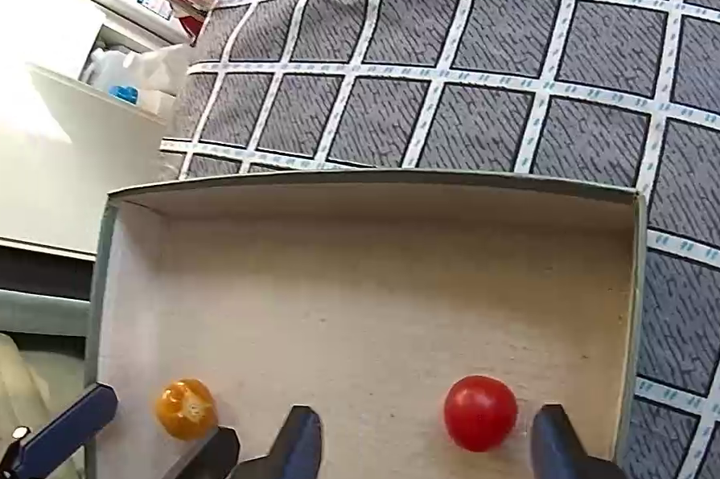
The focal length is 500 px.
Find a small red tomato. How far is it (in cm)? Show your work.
Location: (479, 411)
Endpoints: (480, 375), (480, 451)
Span in the image = 451 - 375 = 76 px
Physical span ~ 2.2 cm
Distance = focal length * physical span / span in the image = 500 * 2.2 / 76 = 14.5 cm
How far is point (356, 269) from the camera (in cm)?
17.1
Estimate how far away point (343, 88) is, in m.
0.19
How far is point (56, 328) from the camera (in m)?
0.70
